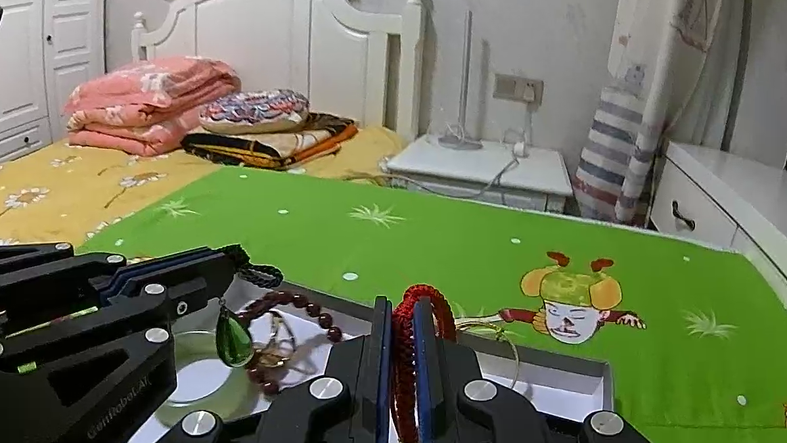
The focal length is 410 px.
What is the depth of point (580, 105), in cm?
129.6
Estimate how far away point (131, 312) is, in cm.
9.9
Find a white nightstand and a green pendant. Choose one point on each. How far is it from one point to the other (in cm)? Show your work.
White nightstand: pixel (534, 185), depth ≈ 104.6 cm
Green pendant: pixel (234, 348), depth ≈ 17.7 cm
Gap in the image plane ≈ 46.0 cm
Depth gap = 104.6 - 17.7 = 86.9 cm
Straight-line distance = sqrt(gap in the image plane^2 + depth gap^2) = sqrt(46.0^2 + 86.9^2) = 98.3 cm
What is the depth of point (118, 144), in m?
1.243
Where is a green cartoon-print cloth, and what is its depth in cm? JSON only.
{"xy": [709, 359], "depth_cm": 24.8}
